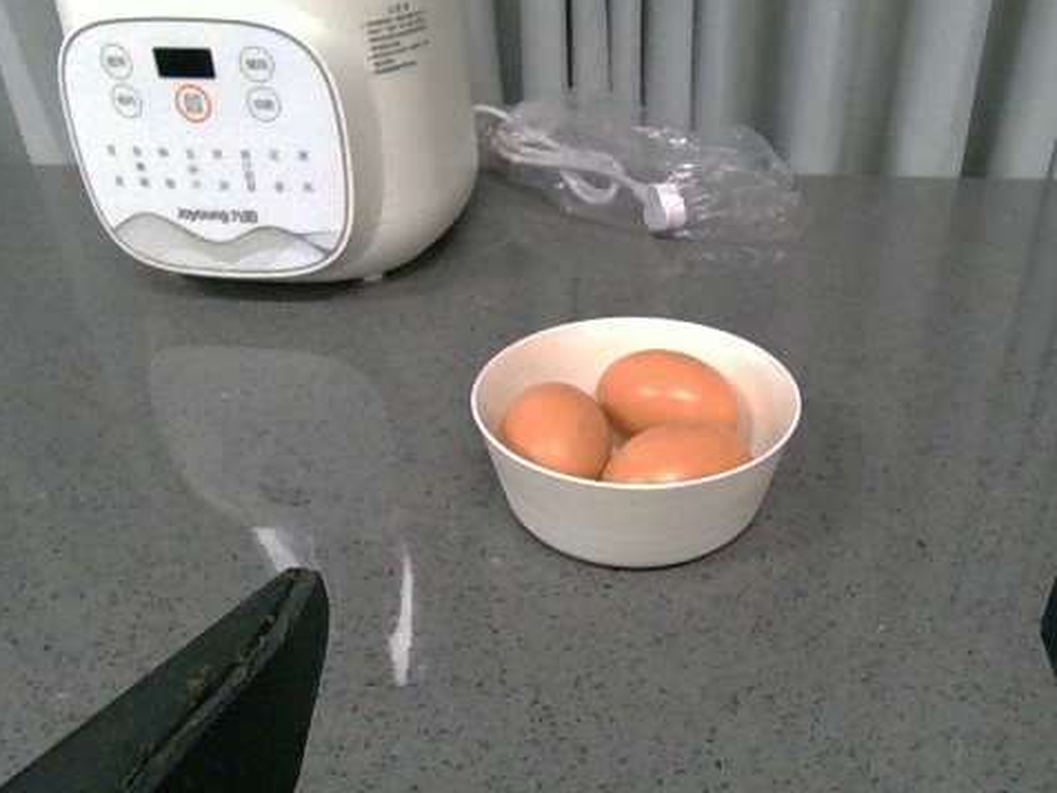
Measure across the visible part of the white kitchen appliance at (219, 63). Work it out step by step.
True size ≈ 20.9 cm
Edge pixels: (62, 79), (462, 40)
Apparent size = √((462 − 62)² + (79 − 40)²) = 402 px
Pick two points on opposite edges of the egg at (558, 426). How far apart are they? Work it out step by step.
True size ≈ 4.1 cm
Edge pixels: (510, 404), (609, 449)
Apparent size = √((609 − 510)² + (449 − 404)²) = 109 px
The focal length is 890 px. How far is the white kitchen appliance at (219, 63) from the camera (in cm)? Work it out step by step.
Depth = focal length × true size ÷ apparent size = 890 × 20.9 ÷ 402 = 46.3 cm
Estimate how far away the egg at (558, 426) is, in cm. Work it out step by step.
Depth = focal length × true size ÷ apparent size = 890 × 4.1 ÷ 109 = 33.5 cm
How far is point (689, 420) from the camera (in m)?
0.337
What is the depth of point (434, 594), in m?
0.299
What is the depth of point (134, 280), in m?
0.533
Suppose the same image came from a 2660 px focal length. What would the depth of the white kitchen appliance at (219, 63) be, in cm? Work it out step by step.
Depth = focal length × true size ÷ apparent size = 2660 × 20.9 ÷ 402 = 138.3 cm
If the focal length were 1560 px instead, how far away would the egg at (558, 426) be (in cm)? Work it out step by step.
Depth = focal length × true size ÷ apparent size = 1560 × 4.1 ÷ 109 = 58.7 cm
